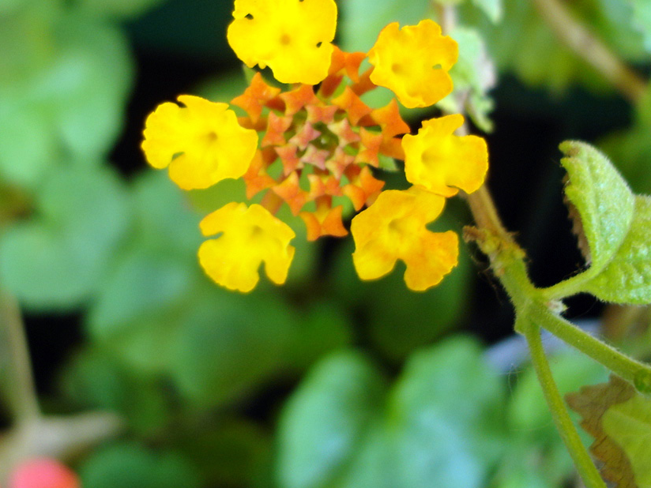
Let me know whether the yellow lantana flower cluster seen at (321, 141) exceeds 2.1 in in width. No.
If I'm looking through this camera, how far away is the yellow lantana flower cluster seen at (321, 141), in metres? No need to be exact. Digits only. 0.09
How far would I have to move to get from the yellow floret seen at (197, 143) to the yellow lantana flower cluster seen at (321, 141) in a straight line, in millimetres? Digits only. 11
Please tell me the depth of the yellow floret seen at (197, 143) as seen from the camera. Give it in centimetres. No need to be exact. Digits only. 8
